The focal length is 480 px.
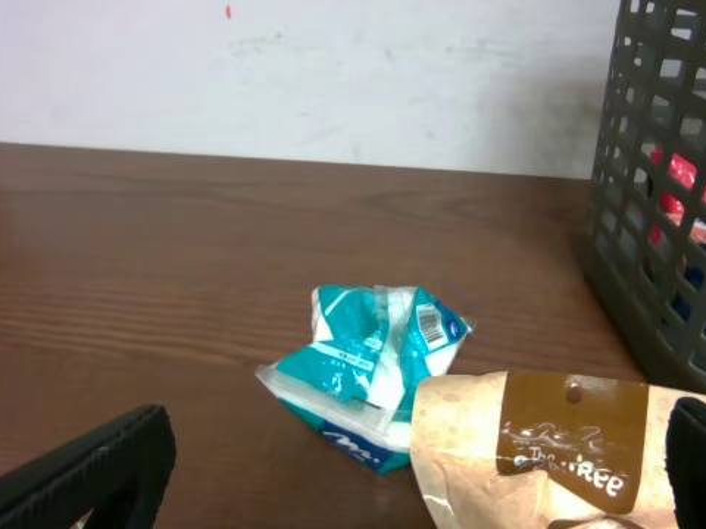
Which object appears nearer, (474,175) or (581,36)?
(581,36)

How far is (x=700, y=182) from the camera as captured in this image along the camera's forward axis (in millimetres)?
230

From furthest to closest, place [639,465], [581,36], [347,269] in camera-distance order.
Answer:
1. [581,36]
2. [347,269]
3. [639,465]

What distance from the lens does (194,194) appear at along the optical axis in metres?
0.543

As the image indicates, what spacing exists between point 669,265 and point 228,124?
520 millimetres

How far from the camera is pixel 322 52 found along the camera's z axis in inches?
21.69

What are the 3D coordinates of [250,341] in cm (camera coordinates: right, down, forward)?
(-7.2, 5.5, 34.7)

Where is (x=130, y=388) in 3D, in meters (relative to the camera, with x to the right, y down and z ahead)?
(-0.139, 0.078, 0.313)

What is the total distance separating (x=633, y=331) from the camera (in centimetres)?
31.7

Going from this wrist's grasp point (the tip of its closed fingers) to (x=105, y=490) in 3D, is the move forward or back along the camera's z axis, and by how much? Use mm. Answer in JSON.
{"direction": "back", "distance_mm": 18}

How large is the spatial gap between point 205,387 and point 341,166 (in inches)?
14.45

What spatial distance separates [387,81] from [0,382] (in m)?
0.455

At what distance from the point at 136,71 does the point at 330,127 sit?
0.240 metres

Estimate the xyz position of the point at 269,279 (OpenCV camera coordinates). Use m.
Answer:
(-0.069, 0.013, 0.409)

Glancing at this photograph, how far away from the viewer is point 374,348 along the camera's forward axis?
0.251 meters

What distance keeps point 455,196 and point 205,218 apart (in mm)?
271

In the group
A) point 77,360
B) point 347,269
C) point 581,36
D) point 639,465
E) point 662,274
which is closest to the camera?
point 639,465

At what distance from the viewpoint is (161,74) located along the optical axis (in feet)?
1.948

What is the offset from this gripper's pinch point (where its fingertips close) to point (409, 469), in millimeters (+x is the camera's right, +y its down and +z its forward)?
(23, 78, 163)

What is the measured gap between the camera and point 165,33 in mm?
568

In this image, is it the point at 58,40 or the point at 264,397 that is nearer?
the point at 264,397

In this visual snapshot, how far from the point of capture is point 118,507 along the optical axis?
0.076 metres

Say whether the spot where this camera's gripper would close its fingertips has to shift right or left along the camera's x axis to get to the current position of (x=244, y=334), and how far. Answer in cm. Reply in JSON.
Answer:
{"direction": "left", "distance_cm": 8.5}

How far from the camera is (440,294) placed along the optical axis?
1.280ft

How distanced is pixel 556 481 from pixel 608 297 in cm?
19.3

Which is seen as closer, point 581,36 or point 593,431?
point 593,431

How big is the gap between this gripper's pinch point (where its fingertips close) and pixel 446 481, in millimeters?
151
